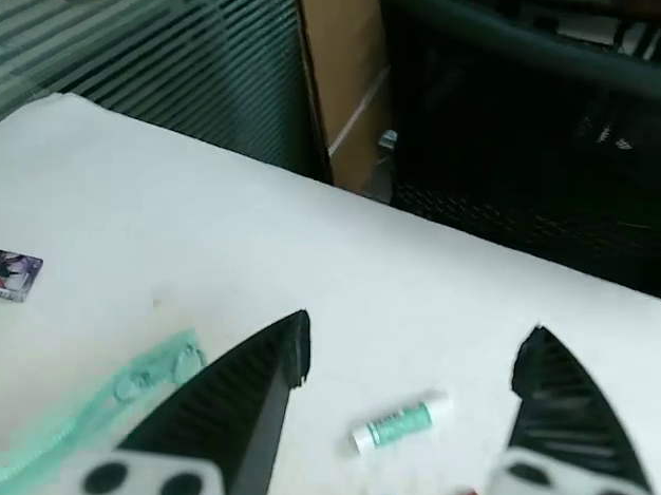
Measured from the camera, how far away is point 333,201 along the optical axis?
0.561 m

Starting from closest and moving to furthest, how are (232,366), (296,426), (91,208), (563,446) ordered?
(563,446) → (232,366) → (296,426) → (91,208)

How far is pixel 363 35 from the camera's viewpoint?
1.361 m

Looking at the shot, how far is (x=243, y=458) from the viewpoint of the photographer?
81 millimetres

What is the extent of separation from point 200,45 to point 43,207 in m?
0.527

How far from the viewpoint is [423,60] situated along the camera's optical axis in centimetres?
50.3

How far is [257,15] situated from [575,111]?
81.0cm

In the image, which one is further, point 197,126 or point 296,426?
point 197,126

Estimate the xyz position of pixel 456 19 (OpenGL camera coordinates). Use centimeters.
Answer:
(11.5, 20.7, -43.3)

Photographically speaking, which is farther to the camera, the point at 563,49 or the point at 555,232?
the point at 555,232

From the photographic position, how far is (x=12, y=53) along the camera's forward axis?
2.149 ft

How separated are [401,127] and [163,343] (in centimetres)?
40.3

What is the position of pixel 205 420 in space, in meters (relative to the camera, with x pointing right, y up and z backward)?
(-0.024, -0.033, -0.090)

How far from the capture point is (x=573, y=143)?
1.616 ft

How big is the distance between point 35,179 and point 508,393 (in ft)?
1.904

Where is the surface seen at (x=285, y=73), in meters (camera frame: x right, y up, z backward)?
(-0.114, 0.443, -1.214)

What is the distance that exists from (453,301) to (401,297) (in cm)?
5.1

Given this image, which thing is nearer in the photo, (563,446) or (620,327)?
(563,446)

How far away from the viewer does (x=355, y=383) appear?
1.361ft

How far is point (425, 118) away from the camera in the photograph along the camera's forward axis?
59.3cm

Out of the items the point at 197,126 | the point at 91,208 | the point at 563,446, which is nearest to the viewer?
the point at 563,446

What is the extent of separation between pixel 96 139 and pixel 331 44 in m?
0.748

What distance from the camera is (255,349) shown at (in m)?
0.116
